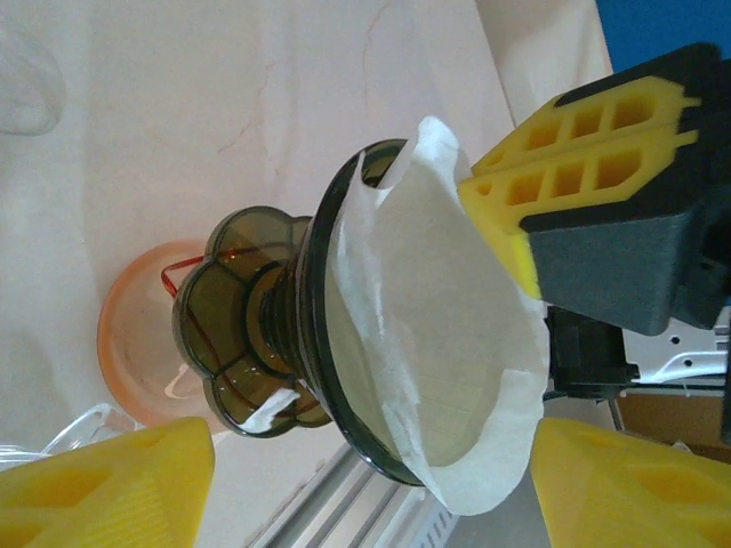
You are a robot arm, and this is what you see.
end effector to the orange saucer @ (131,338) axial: 0.119 m
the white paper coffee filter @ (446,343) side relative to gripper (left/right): right
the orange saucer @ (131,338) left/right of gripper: left
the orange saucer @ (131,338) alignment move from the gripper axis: 0.121 m left, then 0.055 m down
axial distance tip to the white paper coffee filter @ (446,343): 0.038 m
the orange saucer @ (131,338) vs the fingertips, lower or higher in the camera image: higher
